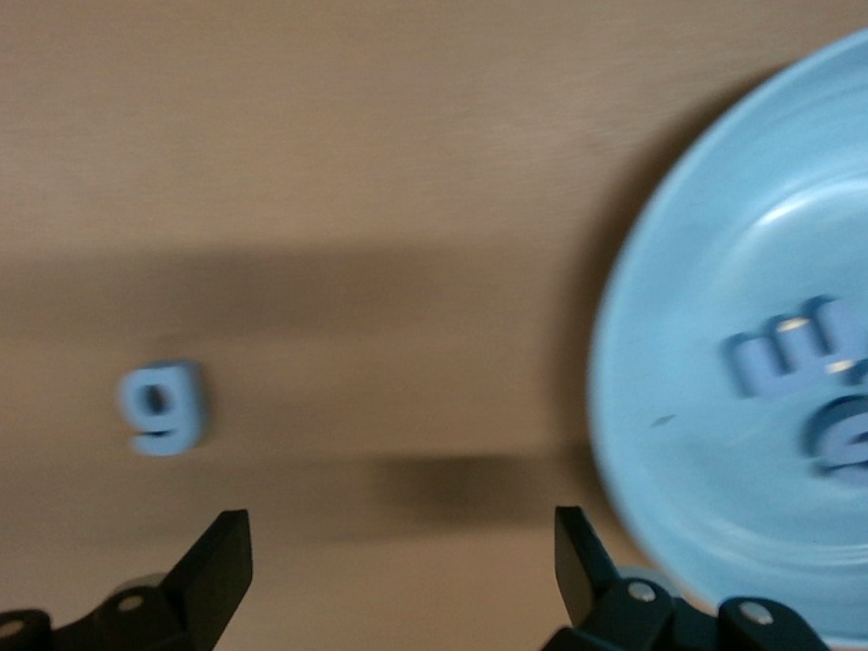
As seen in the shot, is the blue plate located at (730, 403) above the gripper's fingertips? yes
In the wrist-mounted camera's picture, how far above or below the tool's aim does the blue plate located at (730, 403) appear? up by 31 mm
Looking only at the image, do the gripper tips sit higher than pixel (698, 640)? yes
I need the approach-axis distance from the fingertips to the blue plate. 20 mm
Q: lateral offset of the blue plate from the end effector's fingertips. right by 113 mm
